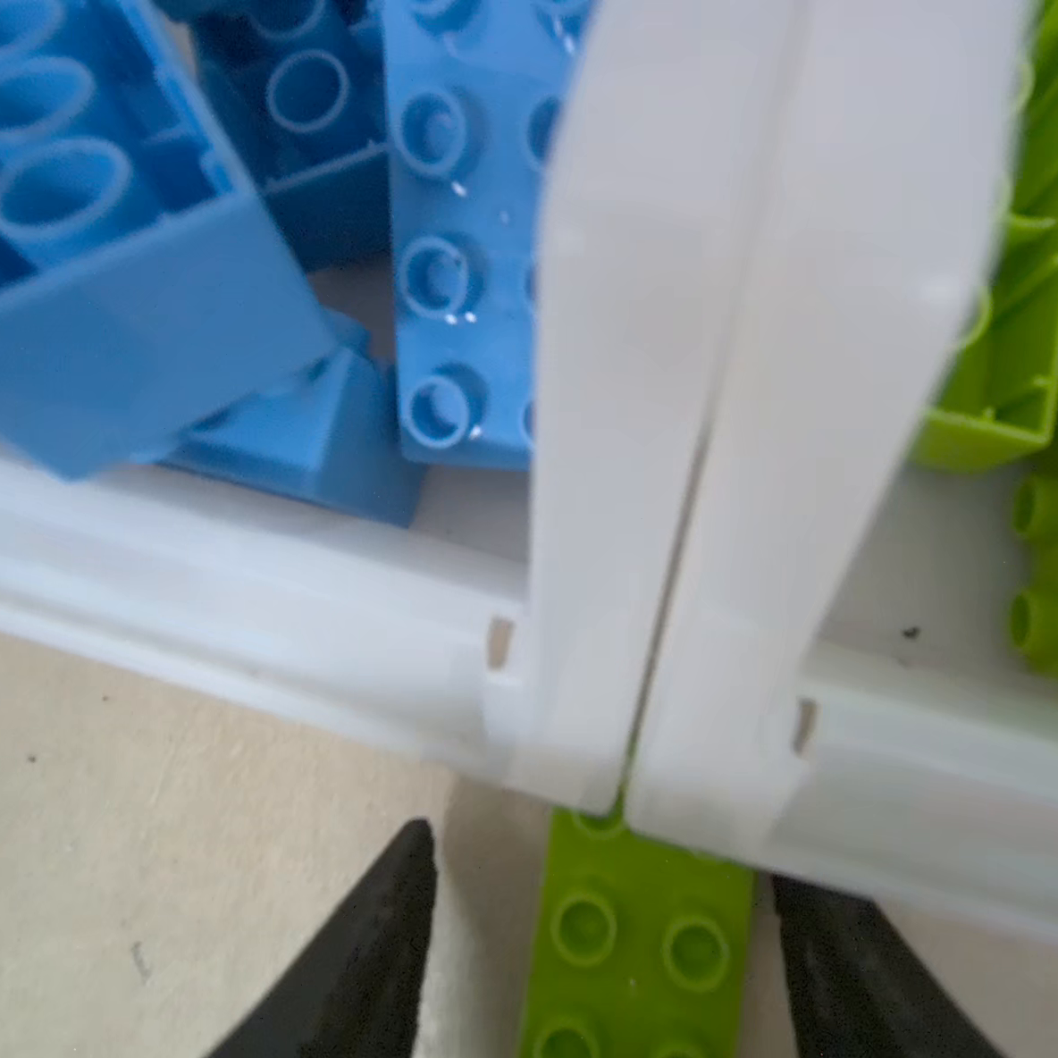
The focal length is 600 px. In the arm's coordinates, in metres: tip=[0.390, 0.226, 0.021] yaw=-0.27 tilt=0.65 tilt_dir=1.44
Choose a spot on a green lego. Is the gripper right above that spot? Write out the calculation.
Green lego: at (641, 939)
Going straight down, the gripper lands at: (599, 873)
Offset right in the picture ≈ 0.007 m
Offset up in the picture ≈ -0.006 m
Picture right, in the arm's axes = (cos(yaw), sin(yaw)) = (cos(-0.27), sin(-0.27)) = (0.964, -0.267)
Picture up, in the arm's axes = (-sin(yaw), cos(yaw)) = (0.267, 0.964)
Move = offset right · picture right + offset up · picture up = 0.007 · (0.964, -0.267) + (-0.006) · (0.267, 0.964) = (0.005, -0.008) m
New position = tip + move = (0.390, 0.226) + (0.005, -0.008) = (0.395, 0.218) m
Distance to move = √(0.005² + (-0.008)²) = 0.009 m
Lined up (within 0.02 m)? 0.009 < 0.02, so yes
